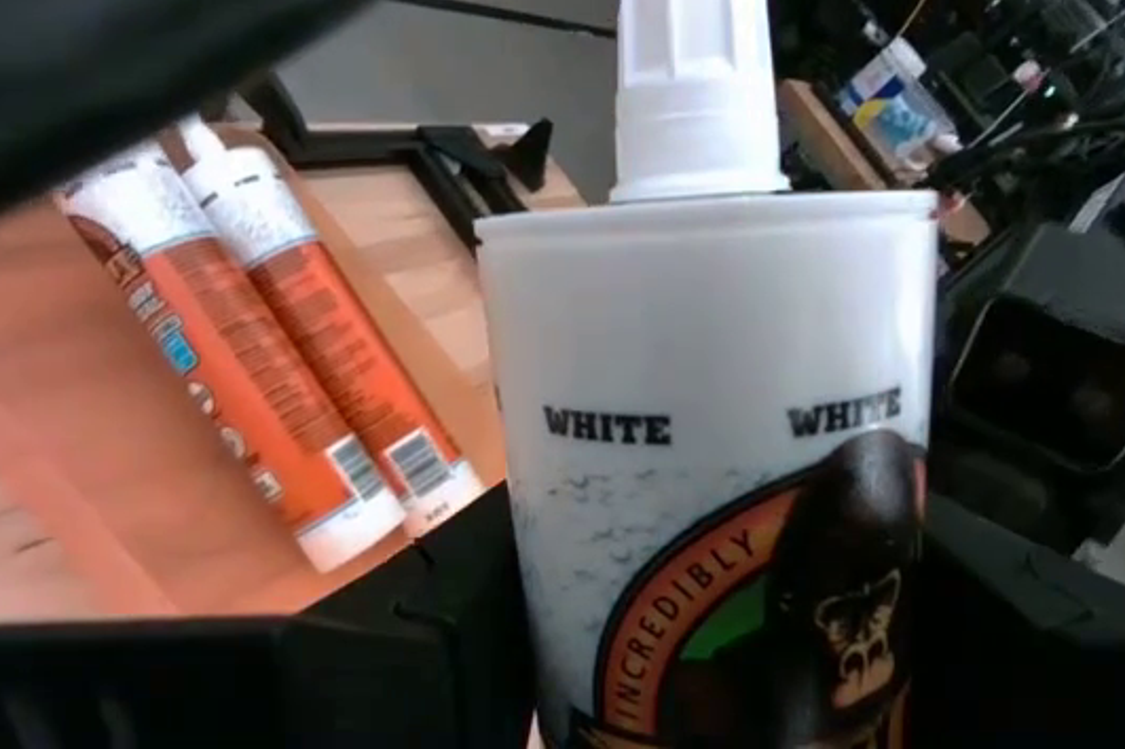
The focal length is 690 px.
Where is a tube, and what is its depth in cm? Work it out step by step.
Pixel: (144, 229)
Edges: (102, 166), (364, 548)
Span in pixels = √((364 − 102)² + (548 − 166)²) = 463 px
Actual span ≈ 20.5 cm
Distance from the camera = focal length × actual span ÷ span in pixels = 690 × 20.5 ÷ 463 = 30.6 cm
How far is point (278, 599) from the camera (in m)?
0.329
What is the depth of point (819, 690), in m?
0.068
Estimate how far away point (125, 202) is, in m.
0.297
